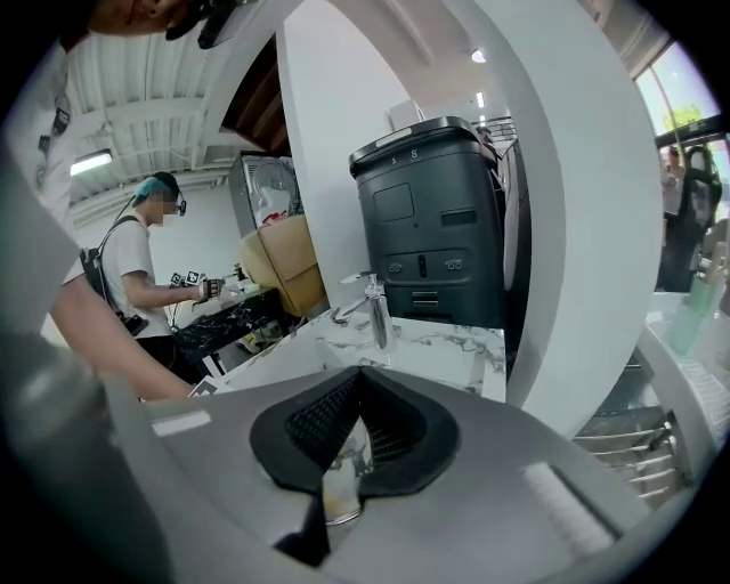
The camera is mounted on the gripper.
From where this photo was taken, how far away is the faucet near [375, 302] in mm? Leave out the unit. 311
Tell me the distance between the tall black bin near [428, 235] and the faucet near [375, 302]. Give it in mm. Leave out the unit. 392
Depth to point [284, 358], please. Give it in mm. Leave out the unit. 380
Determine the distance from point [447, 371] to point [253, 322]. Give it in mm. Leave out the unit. 794
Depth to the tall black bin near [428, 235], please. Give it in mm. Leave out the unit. 573
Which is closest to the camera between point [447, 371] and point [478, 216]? point [447, 371]
